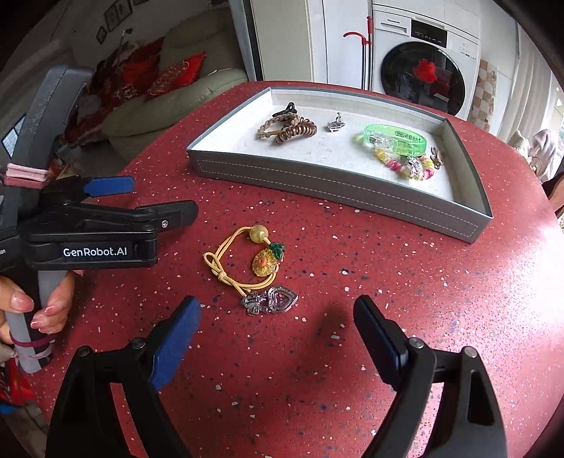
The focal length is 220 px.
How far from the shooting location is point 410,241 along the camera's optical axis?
14.9 centimetres

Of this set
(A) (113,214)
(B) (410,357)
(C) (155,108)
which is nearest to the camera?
(B) (410,357)

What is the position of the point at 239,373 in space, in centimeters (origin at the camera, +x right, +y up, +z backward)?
(-2.2, -8.1, -11.2)

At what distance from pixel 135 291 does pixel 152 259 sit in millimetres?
88

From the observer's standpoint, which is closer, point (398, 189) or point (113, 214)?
point (113, 214)

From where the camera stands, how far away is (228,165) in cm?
19.2

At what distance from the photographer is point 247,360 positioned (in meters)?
0.117

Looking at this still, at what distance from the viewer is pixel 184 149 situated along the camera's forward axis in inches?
11.01

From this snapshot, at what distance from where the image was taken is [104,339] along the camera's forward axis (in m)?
0.128

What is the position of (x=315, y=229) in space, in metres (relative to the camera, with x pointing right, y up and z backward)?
(0.031, 0.008, -0.166)

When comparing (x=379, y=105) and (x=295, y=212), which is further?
(x=379, y=105)

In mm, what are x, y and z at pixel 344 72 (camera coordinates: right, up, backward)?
(395, 977, -930)

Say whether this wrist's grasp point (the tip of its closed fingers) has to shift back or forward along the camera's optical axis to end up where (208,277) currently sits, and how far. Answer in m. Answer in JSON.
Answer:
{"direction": "forward", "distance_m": 0.024}

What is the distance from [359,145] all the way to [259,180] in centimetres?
12.7

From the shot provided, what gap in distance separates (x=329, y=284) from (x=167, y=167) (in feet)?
0.828

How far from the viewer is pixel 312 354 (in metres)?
0.115

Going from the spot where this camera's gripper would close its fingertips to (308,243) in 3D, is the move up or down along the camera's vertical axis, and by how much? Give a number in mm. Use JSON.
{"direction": "up", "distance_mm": 34}

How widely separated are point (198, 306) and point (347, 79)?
1.378m

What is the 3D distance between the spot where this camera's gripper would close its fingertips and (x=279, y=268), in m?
0.028

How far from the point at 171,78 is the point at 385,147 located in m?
1.415

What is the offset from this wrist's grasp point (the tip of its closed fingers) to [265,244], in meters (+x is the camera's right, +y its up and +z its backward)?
(-0.009, 0.034, -0.035)

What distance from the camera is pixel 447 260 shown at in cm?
13.4

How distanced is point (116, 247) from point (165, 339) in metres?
0.052

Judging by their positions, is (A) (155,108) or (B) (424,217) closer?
(B) (424,217)

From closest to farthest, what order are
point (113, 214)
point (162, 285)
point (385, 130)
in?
point (113, 214) < point (162, 285) < point (385, 130)

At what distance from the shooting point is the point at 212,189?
210mm

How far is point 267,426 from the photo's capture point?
3.61 inches
